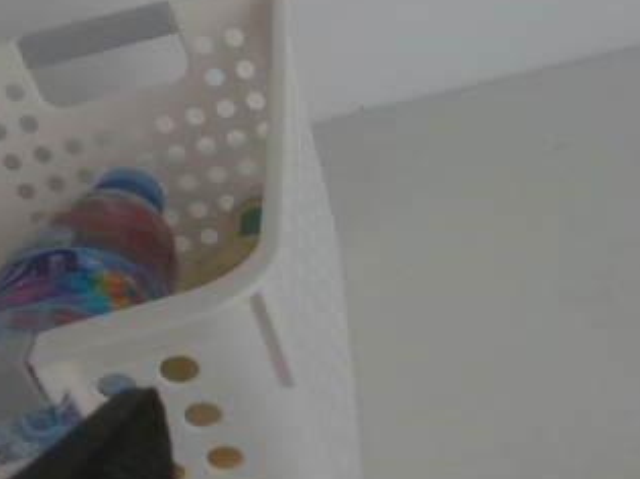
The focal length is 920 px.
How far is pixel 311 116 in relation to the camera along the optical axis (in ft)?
2.144

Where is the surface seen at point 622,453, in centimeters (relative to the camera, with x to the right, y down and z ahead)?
(10.6, 7.5, 31.6)

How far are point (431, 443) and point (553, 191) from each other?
0.605ft

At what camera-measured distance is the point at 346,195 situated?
544mm

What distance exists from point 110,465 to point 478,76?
1.839 ft

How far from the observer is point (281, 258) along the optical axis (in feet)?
0.737

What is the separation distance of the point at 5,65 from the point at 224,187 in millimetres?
118

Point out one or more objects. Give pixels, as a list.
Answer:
- clear bottle (74, 281)

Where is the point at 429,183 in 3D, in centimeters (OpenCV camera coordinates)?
(6.3, -3.2, 52.7)

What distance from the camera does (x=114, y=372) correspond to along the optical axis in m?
0.221

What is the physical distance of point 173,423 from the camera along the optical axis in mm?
234

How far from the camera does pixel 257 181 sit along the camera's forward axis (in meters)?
0.487

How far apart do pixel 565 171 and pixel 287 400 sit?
0.305 meters

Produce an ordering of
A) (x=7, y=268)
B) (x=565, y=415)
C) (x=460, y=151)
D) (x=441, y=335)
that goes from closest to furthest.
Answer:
1. (x=565, y=415)
2. (x=7, y=268)
3. (x=441, y=335)
4. (x=460, y=151)

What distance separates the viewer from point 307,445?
249 millimetres

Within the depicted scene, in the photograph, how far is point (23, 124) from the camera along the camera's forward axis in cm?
47.4

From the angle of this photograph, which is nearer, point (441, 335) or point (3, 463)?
point (3, 463)

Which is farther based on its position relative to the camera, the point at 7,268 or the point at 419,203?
the point at 419,203
